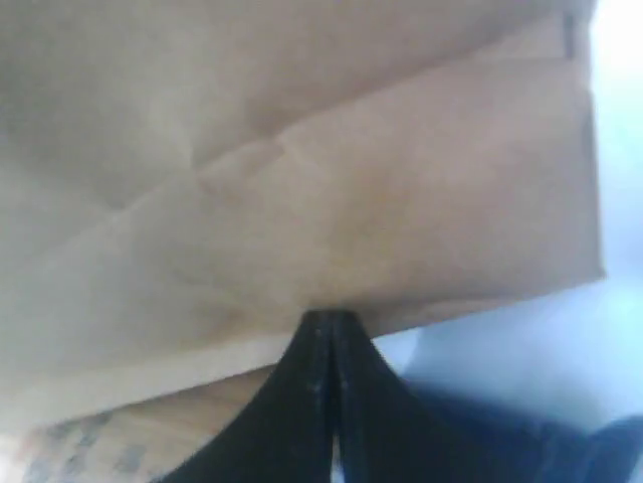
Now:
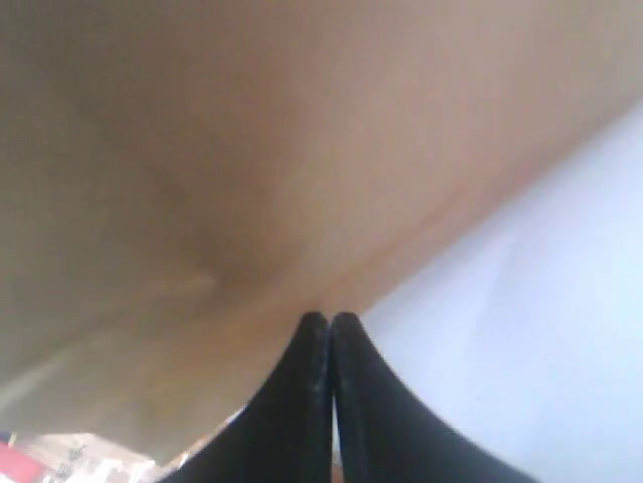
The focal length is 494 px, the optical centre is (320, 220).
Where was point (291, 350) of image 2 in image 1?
on the gripper
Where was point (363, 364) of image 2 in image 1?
on the gripper
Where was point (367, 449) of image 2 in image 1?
on the gripper
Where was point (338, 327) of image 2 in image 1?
on the gripper
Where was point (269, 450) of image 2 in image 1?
on the gripper
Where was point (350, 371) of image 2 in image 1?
on the gripper
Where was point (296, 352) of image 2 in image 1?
on the gripper
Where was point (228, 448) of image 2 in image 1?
on the gripper
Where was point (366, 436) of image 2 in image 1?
on the gripper
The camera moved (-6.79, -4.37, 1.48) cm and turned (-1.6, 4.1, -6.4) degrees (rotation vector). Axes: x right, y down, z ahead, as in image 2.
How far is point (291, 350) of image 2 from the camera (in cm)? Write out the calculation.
Match in image 1: it moves with the camera, so can't triangulate
Depth: about 9.8 cm
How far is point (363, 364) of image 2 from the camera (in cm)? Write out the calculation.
Match in image 1: it moves with the camera, so can't triangulate
Depth: about 9.1 cm
